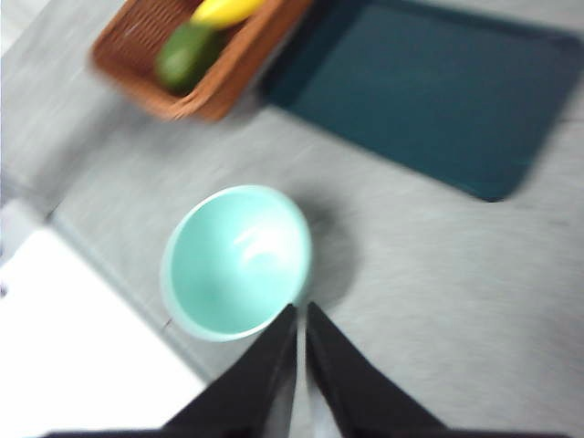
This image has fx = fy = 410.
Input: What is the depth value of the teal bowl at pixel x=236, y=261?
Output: Approximately 0.371 metres.
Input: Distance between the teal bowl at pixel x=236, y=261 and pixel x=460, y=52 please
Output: Approximately 0.272 metres.
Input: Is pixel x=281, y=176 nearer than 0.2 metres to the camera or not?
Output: No.
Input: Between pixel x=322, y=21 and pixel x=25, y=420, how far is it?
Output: Approximately 0.494 metres.
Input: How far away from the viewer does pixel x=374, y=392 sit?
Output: Approximately 0.075 metres.
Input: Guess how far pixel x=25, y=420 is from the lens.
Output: Approximately 0.389 metres.
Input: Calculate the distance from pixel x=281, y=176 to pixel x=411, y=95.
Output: Approximately 0.138 metres.
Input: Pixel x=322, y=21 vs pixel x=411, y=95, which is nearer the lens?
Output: Pixel x=411, y=95.
